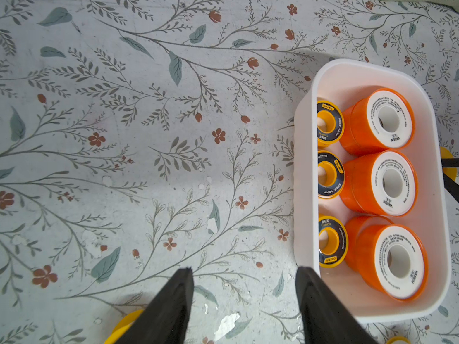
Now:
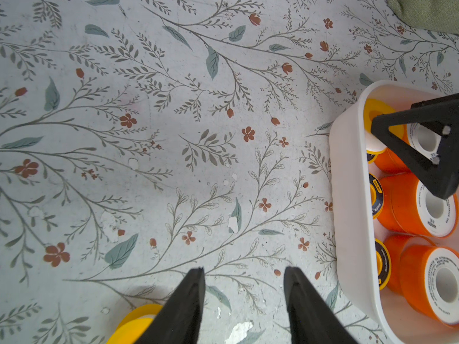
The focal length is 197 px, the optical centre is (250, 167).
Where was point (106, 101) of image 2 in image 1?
[72, 123]
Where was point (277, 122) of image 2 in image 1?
[247, 120]
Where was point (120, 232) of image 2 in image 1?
[103, 247]
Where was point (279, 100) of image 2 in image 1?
[248, 97]
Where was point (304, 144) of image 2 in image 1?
[276, 138]
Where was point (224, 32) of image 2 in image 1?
[184, 35]
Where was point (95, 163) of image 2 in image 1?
[69, 185]
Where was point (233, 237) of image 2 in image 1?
[213, 238]
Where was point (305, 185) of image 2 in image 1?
[281, 178]
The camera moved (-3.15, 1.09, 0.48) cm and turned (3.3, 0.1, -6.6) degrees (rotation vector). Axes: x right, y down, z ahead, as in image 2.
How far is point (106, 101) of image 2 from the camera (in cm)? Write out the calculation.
In image 1: (72, 123)
Lens distortion: small
Without the rotation = (72, 123) rotated by (-3.3, -0.1, 6.6) degrees = (79, 115)
Parallax in x = 79 - 106 = -27 px
Pixels from centre = 79 - 250 = -171 px
Depth = (focal length * move right - pixels from centre * move ahead) / parallax = (197 * (-3.15) - (-171) * 0.48) / (-27) = (-620.55 - (-82.08)) / (-27) = -538.47 / (-27) = 19.9 cm
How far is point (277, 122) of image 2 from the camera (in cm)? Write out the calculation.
In image 1: (247, 120)
Lens distortion: small
Without the rotation = (247, 120) rotated by (-3.3, -0.1, 6.6) degrees = (251, 132)
Parallax in x = 251 - 277 = -26 px
Pixels from centre = 251 - 250 = 1 px
Depth = (focal length * move right - pixels from centre * move ahead) / parallax = (197 * (-3.15) - 1 * 0.48) / (-26) = (-620.55 - 0.48) / (-26) = -621.03 / (-26) = 23.9 cm
